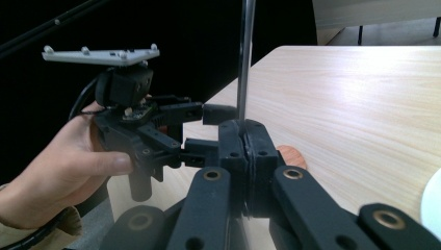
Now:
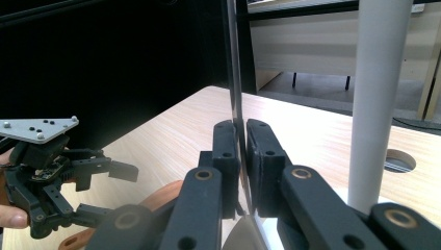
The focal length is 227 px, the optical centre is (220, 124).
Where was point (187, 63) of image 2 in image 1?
[238, 33]
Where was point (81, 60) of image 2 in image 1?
[139, 44]
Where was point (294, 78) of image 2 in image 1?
[360, 33]
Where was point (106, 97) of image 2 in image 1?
[165, 78]
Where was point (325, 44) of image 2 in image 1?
out of view
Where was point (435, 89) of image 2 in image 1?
out of view
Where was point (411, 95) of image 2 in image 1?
out of view
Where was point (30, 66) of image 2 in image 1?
hidden
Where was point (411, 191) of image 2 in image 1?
out of view
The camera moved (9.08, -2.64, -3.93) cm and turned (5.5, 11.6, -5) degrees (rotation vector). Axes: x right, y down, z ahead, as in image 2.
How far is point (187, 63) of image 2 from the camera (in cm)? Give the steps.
Same point in image 1: (238, 33)
Lens distortion: small
Without the rotation = (238, 33) rotated by (-5.5, -11.6, 5) degrees = (199, 57)
Disparity in x = 199 - 187 = 12 px
Pixels from centre = 199 - 220 = -21 px
Depth = (focal length * move right - pixels from centre * move ahead) / disparity = (227 * 9.08 - (-21) * (-3.93)) / 12 = (2061.16 - 82.53) / 12 = 1978.63 / 12 = 164.9 cm
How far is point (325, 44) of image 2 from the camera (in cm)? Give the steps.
Same point in image 1: out of view, so can't triangulate
Estimated depth ≈ 137.6 cm
